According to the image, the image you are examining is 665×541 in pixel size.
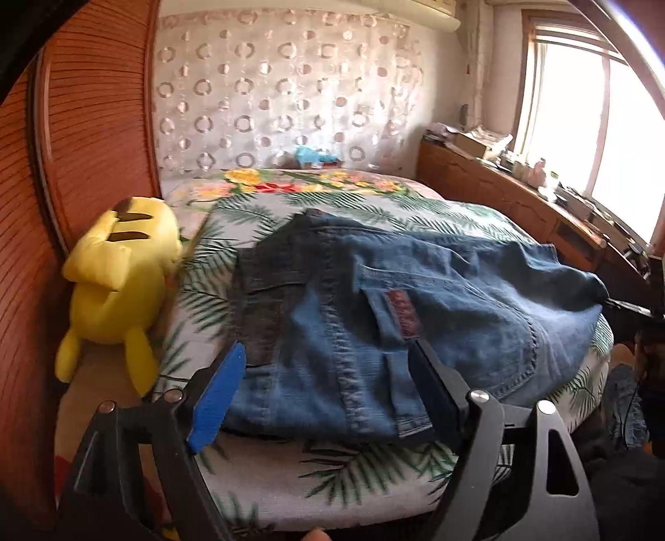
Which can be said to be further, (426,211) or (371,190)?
(371,190)

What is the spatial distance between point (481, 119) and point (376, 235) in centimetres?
214.6

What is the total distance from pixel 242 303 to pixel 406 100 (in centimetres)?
216.2

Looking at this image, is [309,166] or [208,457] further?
[309,166]

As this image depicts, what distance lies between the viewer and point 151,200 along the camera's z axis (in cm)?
48.1

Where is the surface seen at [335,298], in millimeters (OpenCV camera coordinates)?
(8, 14, 208)

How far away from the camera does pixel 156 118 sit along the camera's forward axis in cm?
130.3

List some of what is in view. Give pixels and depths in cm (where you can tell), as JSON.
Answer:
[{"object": "palm-leaf bed cover", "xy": [333, 479], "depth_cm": 12.2}, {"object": "yellow plush toy", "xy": [116, 282], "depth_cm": 30.2}, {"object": "slatted wooden wardrobe", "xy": [83, 125]}]

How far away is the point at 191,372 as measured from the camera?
164mm

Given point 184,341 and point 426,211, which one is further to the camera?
point 426,211

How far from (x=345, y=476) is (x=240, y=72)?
2029 millimetres

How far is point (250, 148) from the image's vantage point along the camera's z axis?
1.655m

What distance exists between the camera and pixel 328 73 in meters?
1.418

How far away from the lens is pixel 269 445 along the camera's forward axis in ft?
0.448

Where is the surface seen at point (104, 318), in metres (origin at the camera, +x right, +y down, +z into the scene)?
(-0.373, 0.064, 0.313)

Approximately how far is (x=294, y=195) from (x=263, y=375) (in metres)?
0.345

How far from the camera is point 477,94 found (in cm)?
137.3

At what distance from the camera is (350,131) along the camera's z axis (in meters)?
1.741
